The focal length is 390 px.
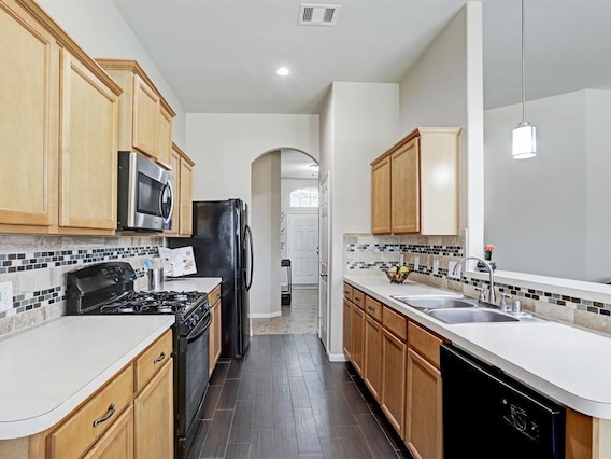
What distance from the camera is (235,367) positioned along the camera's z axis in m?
3.90

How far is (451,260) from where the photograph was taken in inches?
116

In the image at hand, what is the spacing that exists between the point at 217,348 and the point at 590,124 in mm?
4613

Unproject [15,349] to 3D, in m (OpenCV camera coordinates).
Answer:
(-1.06, 0.44, 1.46)

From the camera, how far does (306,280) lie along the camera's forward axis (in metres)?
10.1

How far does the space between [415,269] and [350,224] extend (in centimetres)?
86

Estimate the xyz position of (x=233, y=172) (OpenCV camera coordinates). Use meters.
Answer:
(-0.92, -0.73, 5.09)

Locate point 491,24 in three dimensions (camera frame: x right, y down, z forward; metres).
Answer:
(1.46, -1.61, 3.03)

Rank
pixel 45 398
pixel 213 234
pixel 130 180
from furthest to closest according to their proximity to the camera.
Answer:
pixel 213 234, pixel 130 180, pixel 45 398

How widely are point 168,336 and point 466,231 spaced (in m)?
2.03

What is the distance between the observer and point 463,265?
9.04 feet

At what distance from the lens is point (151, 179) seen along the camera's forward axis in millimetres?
2311

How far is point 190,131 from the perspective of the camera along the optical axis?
5102 millimetres

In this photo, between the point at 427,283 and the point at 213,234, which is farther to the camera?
the point at 213,234

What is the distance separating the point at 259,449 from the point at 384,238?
241cm

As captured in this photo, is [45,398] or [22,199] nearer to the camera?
[45,398]

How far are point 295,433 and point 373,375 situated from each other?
0.71 m

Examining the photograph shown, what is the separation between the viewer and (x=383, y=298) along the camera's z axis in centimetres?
270

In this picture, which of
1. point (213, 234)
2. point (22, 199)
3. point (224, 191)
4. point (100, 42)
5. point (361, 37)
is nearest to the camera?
point (22, 199)

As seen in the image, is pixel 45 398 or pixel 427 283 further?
pixel 427 283

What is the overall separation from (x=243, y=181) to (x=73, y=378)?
407 cm

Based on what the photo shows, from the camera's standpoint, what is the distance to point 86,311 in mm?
2167

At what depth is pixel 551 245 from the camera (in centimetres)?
434
